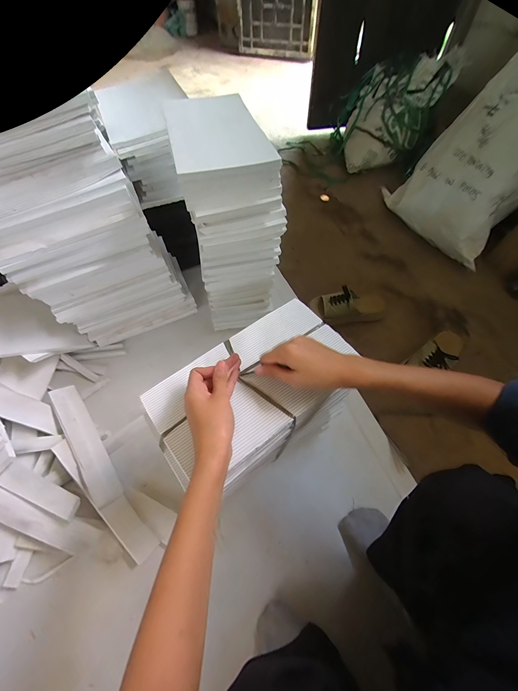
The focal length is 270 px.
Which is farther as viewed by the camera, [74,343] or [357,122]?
[357,122]

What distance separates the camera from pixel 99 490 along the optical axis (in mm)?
520

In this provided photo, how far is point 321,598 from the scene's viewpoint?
0.46 meters

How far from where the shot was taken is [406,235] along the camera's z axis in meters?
1.01

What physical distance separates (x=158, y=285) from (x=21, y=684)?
2.399 feet

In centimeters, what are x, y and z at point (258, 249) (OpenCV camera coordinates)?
(0.0, -18.6, 52.1)

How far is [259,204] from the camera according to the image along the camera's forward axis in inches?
17.53

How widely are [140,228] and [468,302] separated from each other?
3.420 feet

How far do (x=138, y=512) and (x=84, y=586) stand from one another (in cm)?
13.1

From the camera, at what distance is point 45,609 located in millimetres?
461

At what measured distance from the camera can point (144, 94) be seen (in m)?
0.68

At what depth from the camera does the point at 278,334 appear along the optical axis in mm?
415

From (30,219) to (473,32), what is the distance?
1.71 m

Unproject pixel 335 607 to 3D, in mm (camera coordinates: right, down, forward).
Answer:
(128, 440, 453)

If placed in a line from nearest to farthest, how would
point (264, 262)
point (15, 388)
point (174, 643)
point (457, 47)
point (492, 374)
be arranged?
1. point (174, 643)
2. point (264, 262)
3. point (15, 388)
4. point (492, 374)
5. point (457, 47)

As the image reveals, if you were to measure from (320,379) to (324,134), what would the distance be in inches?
63.79

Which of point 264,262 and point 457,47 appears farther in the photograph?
point 457,47

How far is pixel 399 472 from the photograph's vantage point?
575 mm

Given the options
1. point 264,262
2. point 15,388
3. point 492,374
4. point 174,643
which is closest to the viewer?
point 174,643

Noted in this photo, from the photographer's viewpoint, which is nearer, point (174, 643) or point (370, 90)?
point (174, 643)

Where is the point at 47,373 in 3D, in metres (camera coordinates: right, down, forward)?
(-0.521, 0.068, 0.666)

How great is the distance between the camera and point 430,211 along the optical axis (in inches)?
37.86

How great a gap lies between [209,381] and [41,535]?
47.6 centimetres
